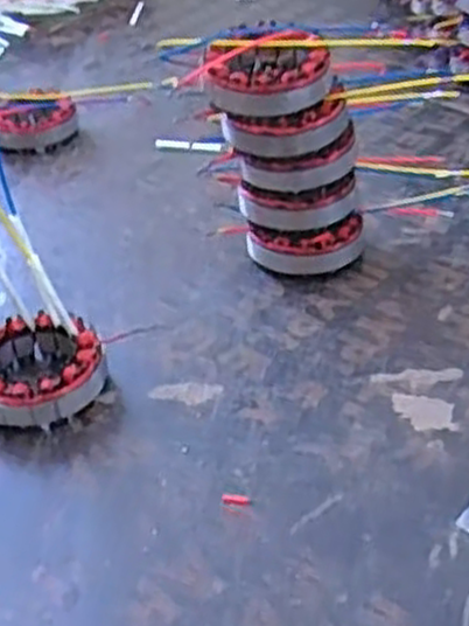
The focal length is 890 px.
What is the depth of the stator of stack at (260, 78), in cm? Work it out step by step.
Edge pixels: (203, 83), (331, 80)
Physical span ~ 8.7 cm
Span in pixels = sqrt((331 - 203)**2 + (83 - 80)**2) = 128 px
Depth = focal length * physical span / span in pixels = 890 * 8.7 / 128 = 60.5 cm
